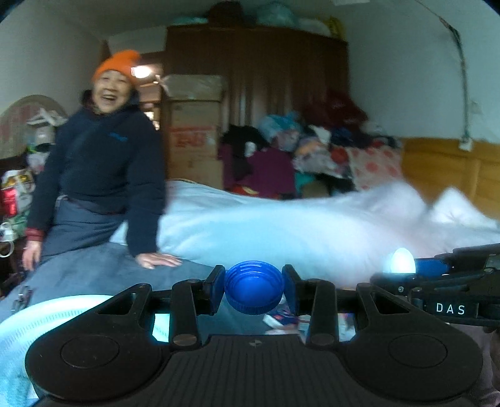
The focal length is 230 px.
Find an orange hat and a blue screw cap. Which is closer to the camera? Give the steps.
Orange hat: pixel (116, 64), depth ~ 60.7 cm
Blue screw cap: pixel (253, 281), depth ~ 12.9 cm
Comparison: 12.9 < 60.7
Closer: blue screw cap
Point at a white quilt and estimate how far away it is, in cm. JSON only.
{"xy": [281, 225], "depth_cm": 66.5}
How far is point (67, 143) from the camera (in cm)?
65.9
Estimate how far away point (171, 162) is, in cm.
178.9
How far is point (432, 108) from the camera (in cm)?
113.1
